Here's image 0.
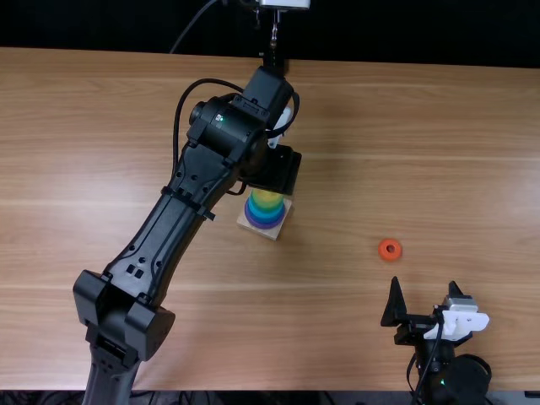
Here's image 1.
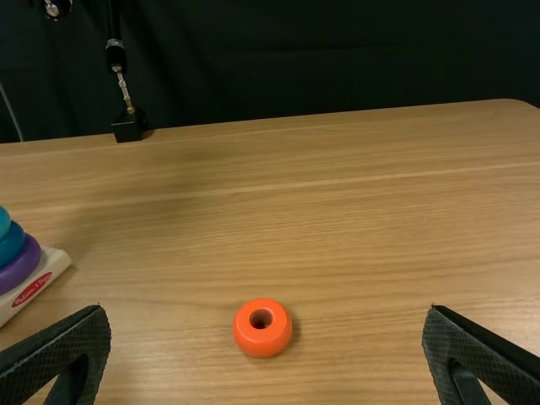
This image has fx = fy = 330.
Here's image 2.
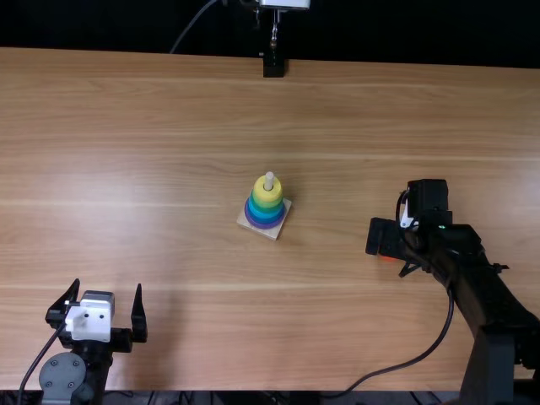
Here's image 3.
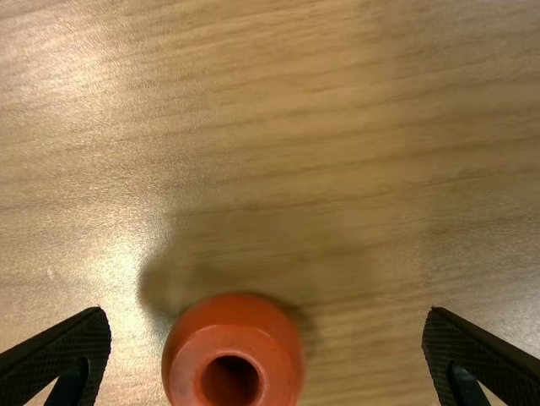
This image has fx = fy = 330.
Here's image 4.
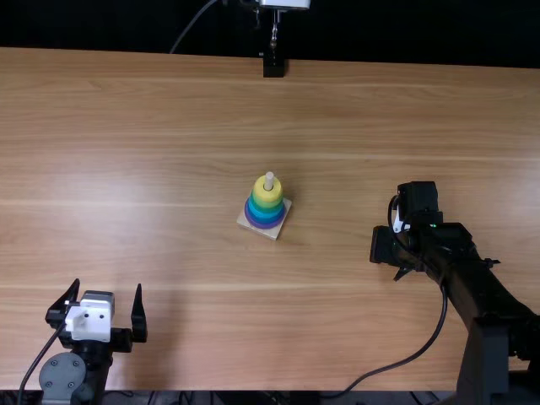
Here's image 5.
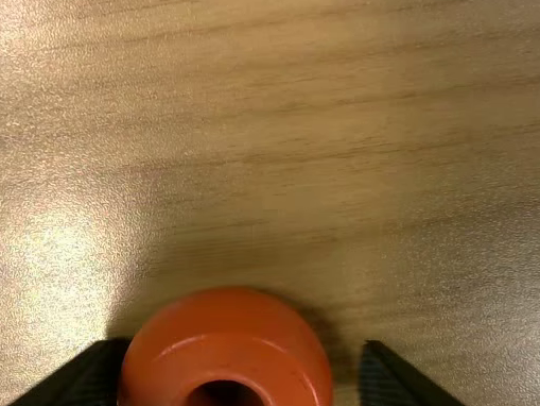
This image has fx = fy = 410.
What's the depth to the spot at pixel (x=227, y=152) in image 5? 87 mm
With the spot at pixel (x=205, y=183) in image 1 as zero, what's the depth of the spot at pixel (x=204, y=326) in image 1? -176 mm
